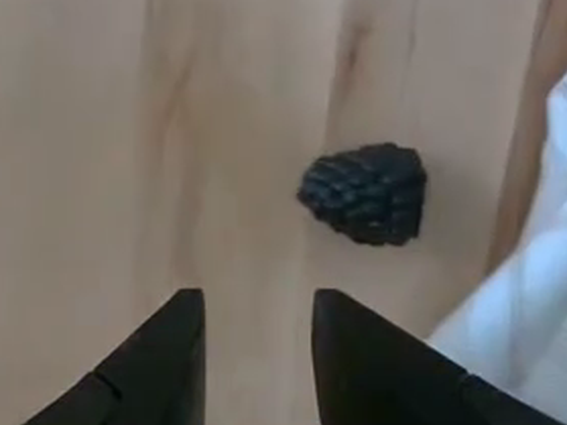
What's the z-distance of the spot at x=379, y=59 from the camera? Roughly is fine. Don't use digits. six inches
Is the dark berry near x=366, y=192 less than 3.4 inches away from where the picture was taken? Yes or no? no
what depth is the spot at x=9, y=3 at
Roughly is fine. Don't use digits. six inches
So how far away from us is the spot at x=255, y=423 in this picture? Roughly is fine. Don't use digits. seven inches
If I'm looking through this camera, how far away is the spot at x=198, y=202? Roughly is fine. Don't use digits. six inches
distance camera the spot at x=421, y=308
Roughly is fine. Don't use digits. seven inches
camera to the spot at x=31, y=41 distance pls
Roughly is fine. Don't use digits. six inches
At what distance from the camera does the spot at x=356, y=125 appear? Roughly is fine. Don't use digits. six inches
